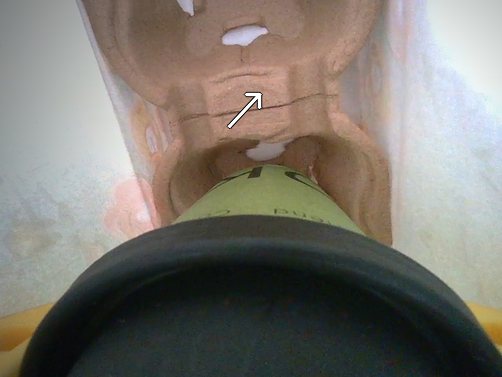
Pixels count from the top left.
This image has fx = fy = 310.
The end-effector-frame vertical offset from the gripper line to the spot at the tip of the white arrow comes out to 0.05 m up.
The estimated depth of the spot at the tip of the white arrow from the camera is 0.13 m.
